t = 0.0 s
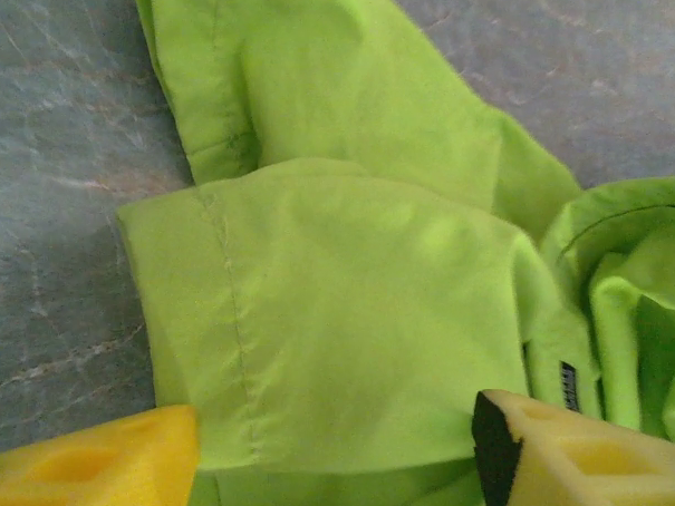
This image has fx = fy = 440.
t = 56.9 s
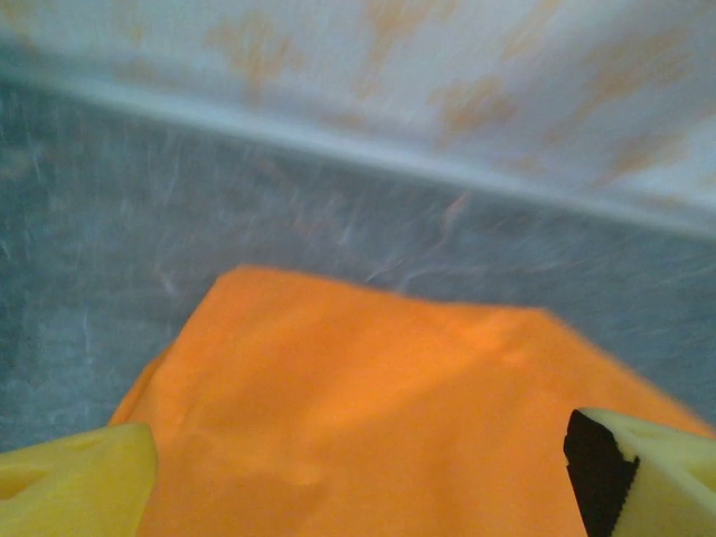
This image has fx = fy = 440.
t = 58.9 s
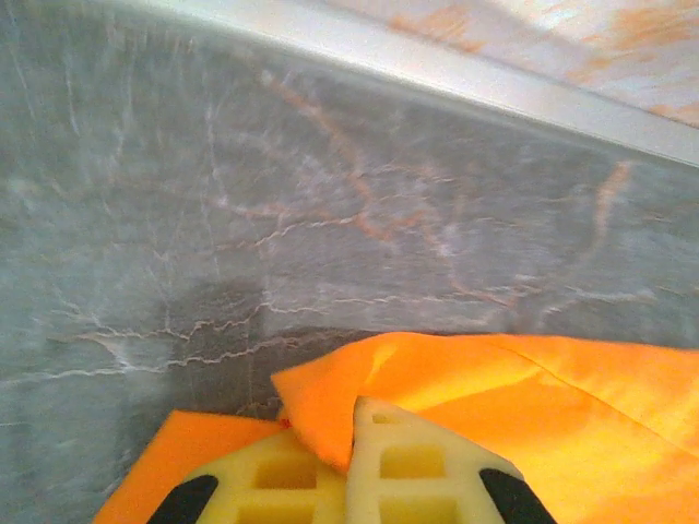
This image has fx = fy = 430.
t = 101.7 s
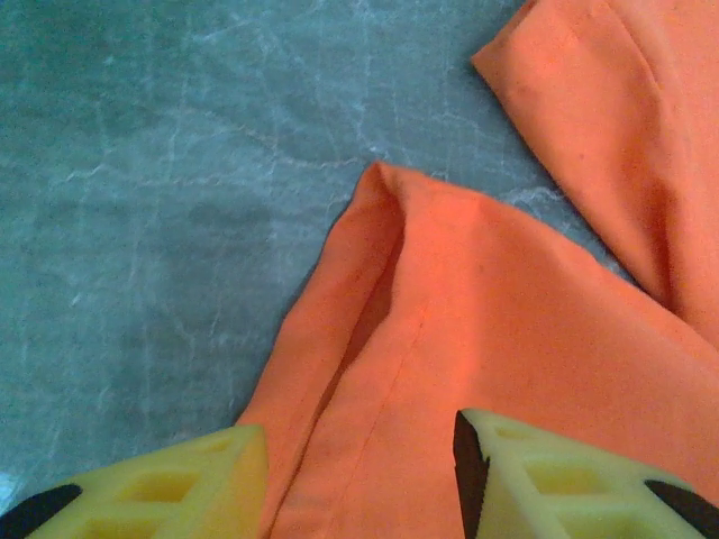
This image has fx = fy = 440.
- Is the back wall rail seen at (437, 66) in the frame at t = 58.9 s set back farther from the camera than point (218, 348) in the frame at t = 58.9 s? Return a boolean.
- True
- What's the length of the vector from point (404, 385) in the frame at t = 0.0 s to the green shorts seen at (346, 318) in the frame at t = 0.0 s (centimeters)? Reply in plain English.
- Straight-line distance, point (404, 385) in the frame at t = 0.0 s to the green shorts seen at (346, 318) in the frame at t = 0.0 s: 2.5cm.
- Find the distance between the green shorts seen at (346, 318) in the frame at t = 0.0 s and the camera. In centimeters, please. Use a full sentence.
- The green shorts seen at (346, 318) in the frame at t = 0.0 s lies at roughly 11.7cm from the camera.
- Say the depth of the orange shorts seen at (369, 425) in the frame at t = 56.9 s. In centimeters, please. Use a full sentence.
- The orange shorts seen at (369, 425) in the frame at t = 56.9 s is at a depth of 23.9cm.
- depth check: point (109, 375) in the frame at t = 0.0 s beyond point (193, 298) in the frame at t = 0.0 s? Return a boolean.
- True
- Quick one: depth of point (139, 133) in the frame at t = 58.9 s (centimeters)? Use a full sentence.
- The camera sees point (139, 133) in the frame at t = 58.9 s at a depth of 12.8cm.
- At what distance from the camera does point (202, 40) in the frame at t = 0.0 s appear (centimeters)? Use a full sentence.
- Judging by eye, point (202, 40) in the frame at t = 0.0 s is 12.6cm from the camera.
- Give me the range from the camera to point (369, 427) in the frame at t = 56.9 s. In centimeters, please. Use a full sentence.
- The depth at point (369, 427) in the frame at t = 56.9 s is 23.9cm.
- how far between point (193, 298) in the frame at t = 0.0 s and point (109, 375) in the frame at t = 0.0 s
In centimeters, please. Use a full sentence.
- Between point (193, 298) in the frame at t = 0.0 s and point (109, 375) in the frame at t = 0.0 s, the distance is 4.8cm.
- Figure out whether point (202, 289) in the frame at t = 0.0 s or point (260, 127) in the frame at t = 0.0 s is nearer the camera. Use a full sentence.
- Comparing how far point (260, 127) in the frame at t = 0.0 s and point (202, 289) in the frame at t = 0.0 s are from the camera, the nearer is point (202, 289) in the frame at t = 0.0 s.
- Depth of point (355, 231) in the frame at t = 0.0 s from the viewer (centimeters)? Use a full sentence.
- Relative to the camera, point (355, 231) in the frame at t = 0.0 s sits at a depth of 12.1cm.
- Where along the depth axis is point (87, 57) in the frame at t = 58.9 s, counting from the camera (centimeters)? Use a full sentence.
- Seen from the camera, point (87, 57) in the frame at t = 58.9 s lies at a depth of 12.6cm.
